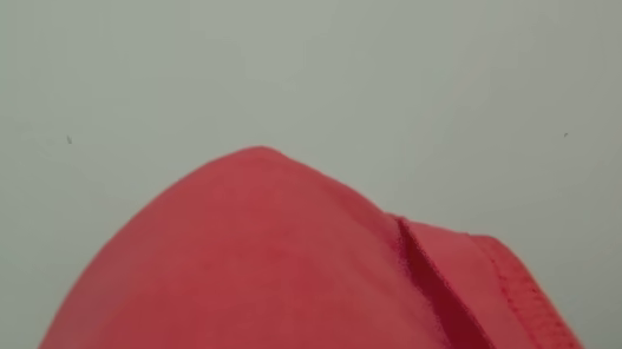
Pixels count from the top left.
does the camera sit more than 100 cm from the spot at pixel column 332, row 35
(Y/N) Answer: N.
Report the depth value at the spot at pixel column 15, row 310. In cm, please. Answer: 55.5 cm.
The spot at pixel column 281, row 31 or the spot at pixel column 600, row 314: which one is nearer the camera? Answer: The spot at pixel column 281, row 31.
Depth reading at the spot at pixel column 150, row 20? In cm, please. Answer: 51.7 cm.
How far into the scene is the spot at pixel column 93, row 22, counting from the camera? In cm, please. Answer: 50.7 cm.
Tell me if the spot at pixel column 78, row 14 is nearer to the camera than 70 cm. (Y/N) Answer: Y.
